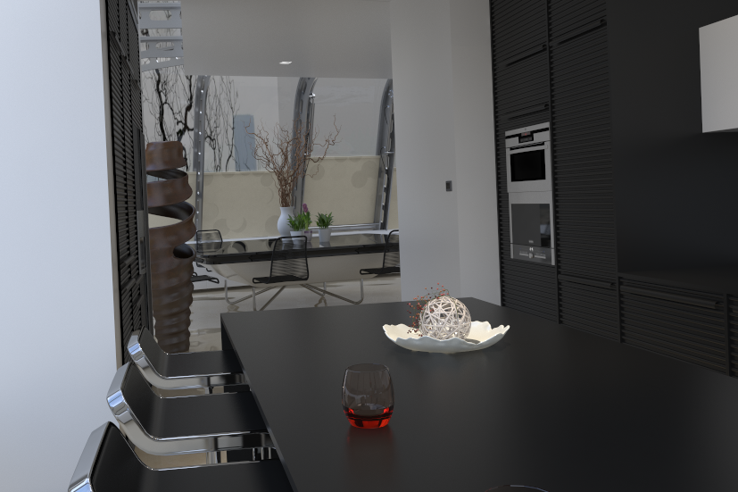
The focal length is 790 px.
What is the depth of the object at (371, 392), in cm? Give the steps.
Opposite edges: (367, 363), (367, 428)
Real span ≈ 11.9 cm
Span in pixels = 428 - 363 = 65 px
Depth = focal length * real span / span in pixels = 790 * 11.9 / 65 = 144.6 cm
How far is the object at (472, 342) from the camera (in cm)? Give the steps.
Opposite edges: (384, 332), (509, 327)
Real span ≈ 34.9 cm
Span in pixels = sqrt((509 - 384)^2 + (332 - 327)^2) = 125 px
Depth = focal length * real span / span in pixels = 790 * 34.9 / 125 = 220.6 cm
